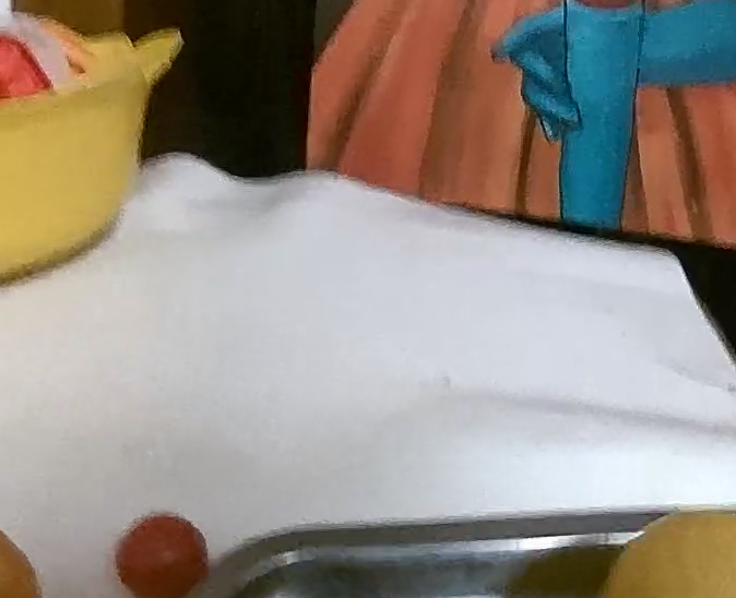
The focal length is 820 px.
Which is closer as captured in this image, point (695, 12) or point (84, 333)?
point (84, 333)

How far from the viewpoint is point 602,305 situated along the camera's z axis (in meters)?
0.400

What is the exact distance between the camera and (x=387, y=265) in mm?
415

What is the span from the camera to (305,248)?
42.7cm

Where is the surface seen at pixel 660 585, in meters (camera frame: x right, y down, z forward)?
(0.064, 0.061, 0.161)

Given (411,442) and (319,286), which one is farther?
(319,286)

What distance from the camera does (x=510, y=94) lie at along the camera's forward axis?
2.376 feet

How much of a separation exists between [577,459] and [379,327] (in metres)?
0.116

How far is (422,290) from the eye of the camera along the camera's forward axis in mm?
393

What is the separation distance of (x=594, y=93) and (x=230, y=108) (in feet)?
1.082

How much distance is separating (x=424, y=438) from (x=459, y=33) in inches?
20.14

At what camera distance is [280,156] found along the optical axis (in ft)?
2.478

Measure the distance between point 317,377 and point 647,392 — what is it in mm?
138

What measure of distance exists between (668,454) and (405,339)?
12.3cm

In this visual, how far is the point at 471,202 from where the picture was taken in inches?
30.38

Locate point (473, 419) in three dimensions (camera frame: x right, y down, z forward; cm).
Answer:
(3.9, 4.4, 29.6)

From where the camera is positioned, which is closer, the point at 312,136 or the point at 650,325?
the point at 650,325

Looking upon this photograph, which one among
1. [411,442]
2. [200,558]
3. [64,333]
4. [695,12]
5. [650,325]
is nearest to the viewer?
[200,558]

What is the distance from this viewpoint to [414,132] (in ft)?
2.440

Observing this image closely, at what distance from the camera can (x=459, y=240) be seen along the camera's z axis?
0.456m

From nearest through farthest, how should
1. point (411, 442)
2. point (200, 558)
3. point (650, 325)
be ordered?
point (200, 558) < point (411, 442) < point (650, 325)

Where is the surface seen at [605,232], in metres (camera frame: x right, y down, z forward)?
(0.232, -0.072, 0.781)

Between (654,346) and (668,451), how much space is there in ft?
0.329
